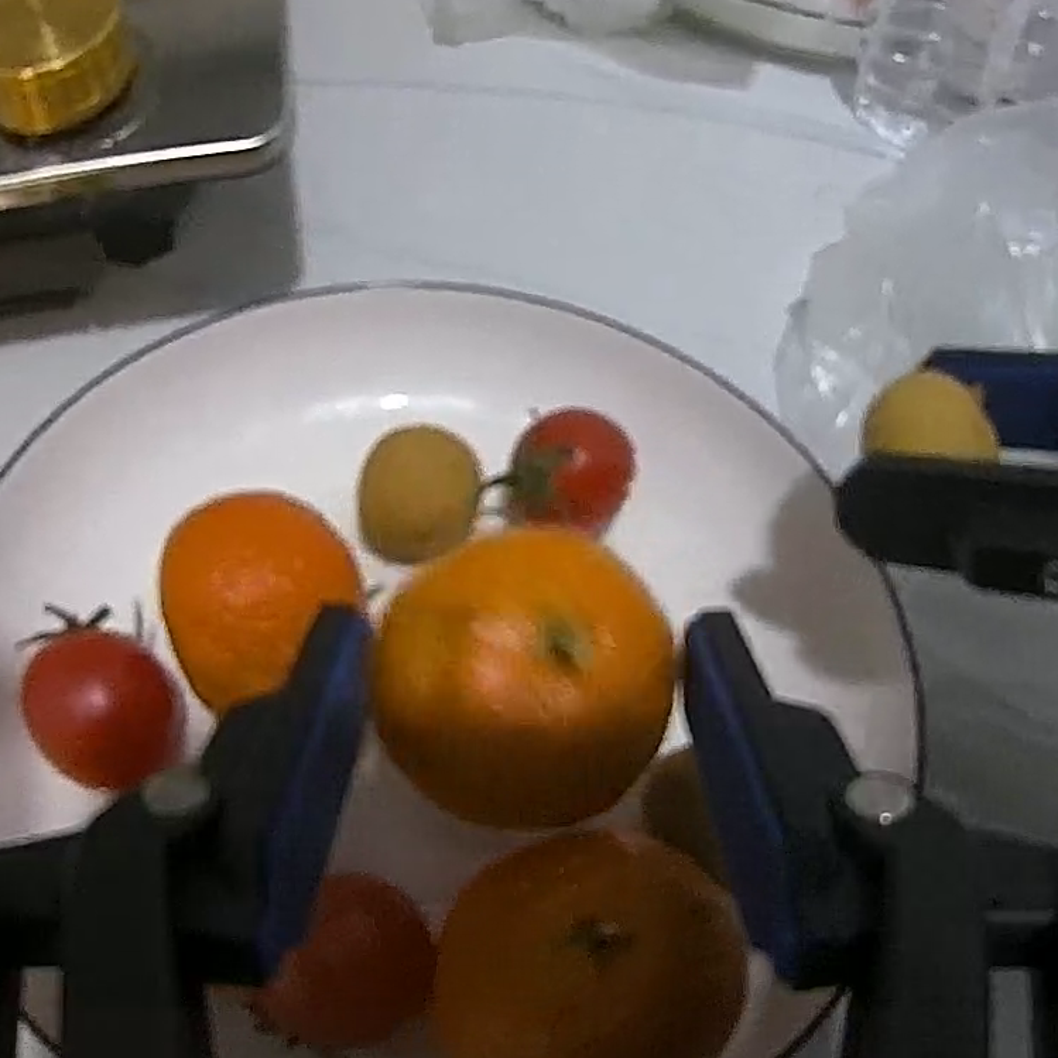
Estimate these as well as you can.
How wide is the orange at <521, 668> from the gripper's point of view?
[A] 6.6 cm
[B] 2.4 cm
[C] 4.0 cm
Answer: C
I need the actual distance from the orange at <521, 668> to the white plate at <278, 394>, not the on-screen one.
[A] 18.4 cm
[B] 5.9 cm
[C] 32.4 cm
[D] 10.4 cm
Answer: D
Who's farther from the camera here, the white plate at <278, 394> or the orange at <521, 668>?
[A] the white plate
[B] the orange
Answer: A
